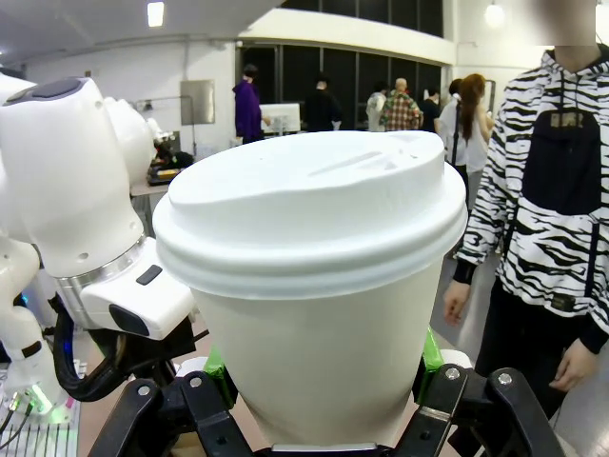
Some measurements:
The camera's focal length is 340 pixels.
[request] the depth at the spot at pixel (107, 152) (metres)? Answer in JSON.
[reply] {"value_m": 0.200}
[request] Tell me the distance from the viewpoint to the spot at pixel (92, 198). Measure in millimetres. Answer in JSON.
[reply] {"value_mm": 192}
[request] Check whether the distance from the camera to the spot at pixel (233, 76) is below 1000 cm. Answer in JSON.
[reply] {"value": true}
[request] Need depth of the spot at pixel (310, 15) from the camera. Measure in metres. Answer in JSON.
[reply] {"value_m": 5.740}
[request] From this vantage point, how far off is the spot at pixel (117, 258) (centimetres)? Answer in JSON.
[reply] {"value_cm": 21.9}
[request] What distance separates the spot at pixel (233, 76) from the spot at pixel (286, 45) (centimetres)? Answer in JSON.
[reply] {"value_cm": 119.5}
